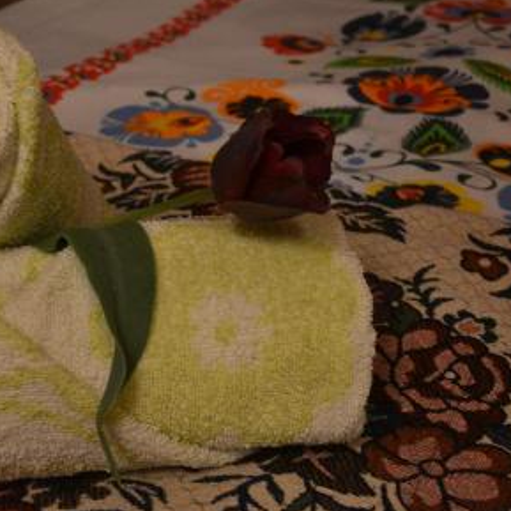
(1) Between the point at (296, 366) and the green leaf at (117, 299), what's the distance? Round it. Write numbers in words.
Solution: ten centimetres
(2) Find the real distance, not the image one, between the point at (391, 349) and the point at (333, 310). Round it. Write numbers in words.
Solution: ten centimetres
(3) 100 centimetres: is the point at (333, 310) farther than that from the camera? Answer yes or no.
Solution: no
